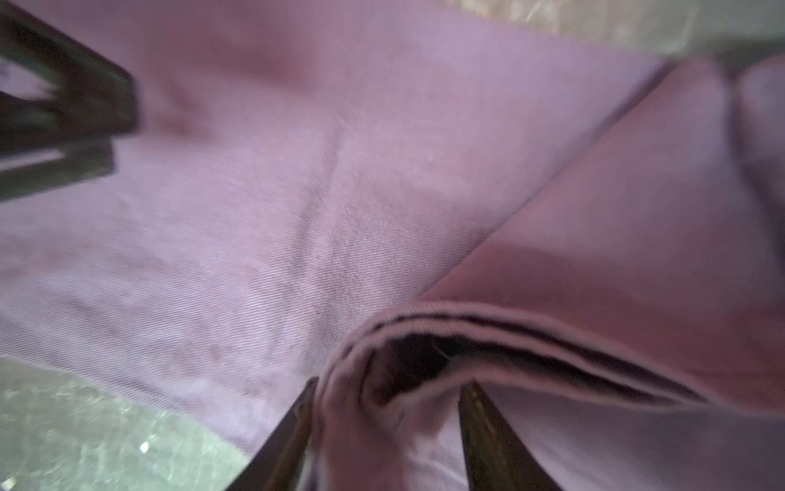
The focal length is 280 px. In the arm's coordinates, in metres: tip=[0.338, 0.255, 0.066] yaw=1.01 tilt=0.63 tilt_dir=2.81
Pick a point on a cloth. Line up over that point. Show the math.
Cloth: pixel (353, 131)
Spot straight below the gripper: (403, 364)
Gap right in the image ≈ -0.027 m
Gap up in the image ≈ 0.114 m
Image right, in the arm's axes = (cos(yaw), sin(yaw)) = (cos(1.01), sin(1.01)) = (0.532, 0.847)
Image up, in the arm's axes = (-sin(yaw), cos(yaw)) = (-0.847, 0.532)
Move = gap right × image right + gap up × image up = -0.027 × (0.532, 0.847) + 0.114 × (-0.847, 0.532) = (-0.111, 0.038) m
New position = tip + move = (0.338, 0.255) + (-0.111, 0.038) = (0.227, 0.293) m
Length of the move = √((-0.111)² + 0.038²) = 0.117 m
Lined up before the move (within 0.02 m)? 0.117 ≥ 0.02, so no
